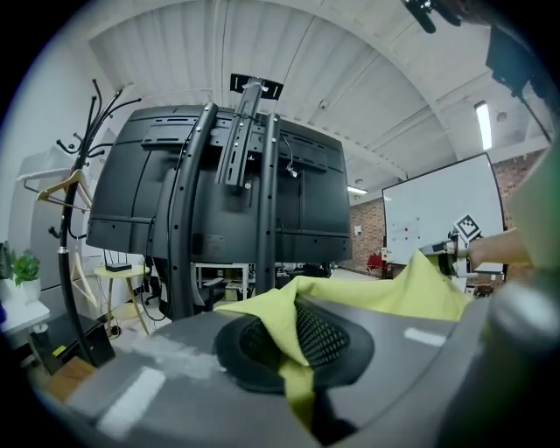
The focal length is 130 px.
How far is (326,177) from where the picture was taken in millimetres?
567

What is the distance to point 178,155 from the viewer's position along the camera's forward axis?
0.344 meters

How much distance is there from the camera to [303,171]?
523 millimetres

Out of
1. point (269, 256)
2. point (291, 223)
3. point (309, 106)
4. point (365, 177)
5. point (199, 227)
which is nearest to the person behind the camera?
point (269, 256)

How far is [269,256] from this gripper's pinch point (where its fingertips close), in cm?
20.3

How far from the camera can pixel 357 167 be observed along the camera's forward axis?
2715 millimetres

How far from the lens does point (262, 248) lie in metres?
0.309

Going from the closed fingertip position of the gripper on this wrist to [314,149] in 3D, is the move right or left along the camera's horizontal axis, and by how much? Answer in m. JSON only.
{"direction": "right", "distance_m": 0.118}

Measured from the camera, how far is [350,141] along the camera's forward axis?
2.002m

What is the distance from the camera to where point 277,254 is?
1.397 feet

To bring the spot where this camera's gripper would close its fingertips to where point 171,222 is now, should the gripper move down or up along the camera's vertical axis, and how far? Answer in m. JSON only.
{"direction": "up", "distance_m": 0.061}

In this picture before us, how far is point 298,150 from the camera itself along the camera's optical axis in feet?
1.415

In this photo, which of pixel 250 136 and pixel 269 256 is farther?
pixel 250 136

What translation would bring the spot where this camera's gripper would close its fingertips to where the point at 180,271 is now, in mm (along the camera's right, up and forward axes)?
(-229, -47, 130)

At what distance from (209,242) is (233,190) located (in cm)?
17.4

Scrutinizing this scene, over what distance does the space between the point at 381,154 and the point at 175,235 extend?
3.346m

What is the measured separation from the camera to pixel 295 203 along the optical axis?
0.494 metres

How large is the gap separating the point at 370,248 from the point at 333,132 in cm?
330.2

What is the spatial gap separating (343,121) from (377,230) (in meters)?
3.054

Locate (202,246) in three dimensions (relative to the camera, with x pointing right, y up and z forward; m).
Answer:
(-0.224, -0.058, 0.342)

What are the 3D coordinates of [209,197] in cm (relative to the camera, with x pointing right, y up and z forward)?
(-21.7, 8.6, 36.6)

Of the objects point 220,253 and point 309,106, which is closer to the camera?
point 220,253

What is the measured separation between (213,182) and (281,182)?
0.238 m

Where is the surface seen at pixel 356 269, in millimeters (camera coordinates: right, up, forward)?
(2449, -1415, 3885)

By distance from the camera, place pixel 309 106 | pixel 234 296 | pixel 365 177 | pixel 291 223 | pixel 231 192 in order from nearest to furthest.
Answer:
pixel 231 192 → pixel 291 223 → pixel 309 106 → pixel 234 296 → pixel 365 177

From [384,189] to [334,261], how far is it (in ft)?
4.688

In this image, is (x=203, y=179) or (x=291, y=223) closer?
(x=203, y=179)
